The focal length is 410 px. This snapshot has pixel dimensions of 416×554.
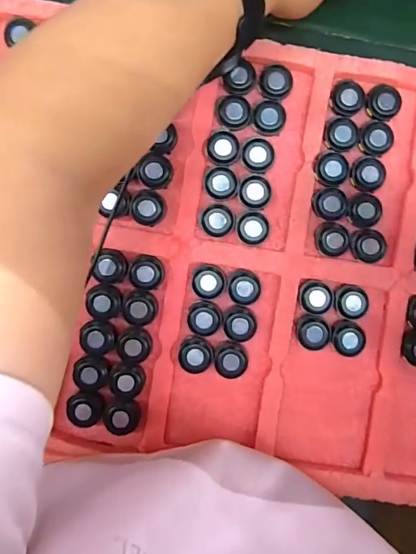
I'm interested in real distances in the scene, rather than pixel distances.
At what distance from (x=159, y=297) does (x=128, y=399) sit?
0.294 ft

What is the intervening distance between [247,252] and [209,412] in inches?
5.75

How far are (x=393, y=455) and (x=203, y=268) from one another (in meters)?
0.237

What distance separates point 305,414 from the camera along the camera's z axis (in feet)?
1.246

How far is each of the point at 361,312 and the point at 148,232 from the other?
0.645ft

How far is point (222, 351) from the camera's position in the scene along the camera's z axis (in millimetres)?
368

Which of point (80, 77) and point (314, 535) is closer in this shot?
point (80, 77)

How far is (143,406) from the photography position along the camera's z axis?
38.2 centimetres

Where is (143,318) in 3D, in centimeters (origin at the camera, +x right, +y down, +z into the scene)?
(-5.4, 3.3, 36.5)

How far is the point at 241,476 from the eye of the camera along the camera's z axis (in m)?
0.316

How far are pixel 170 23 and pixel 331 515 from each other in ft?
1.081

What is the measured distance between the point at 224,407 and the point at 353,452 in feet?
0.403

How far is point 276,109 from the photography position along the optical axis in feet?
1.097

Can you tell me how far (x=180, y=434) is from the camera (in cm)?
38.6

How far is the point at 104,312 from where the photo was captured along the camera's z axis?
0.361 meters

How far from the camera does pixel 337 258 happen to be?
35.5 cm

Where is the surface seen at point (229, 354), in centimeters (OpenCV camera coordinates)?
(2.0, 6.5, 36.6)

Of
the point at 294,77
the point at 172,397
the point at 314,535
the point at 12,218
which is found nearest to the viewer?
the point at 12,218

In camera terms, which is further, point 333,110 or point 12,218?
point 333,110

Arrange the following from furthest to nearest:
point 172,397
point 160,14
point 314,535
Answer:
point 172,397
point 314,535
point 160,14

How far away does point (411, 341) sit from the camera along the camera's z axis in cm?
35.8

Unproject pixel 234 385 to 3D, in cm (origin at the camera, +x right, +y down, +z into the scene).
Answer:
(2.5, 9.3, 37.7)

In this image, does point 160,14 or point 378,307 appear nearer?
point 160,14
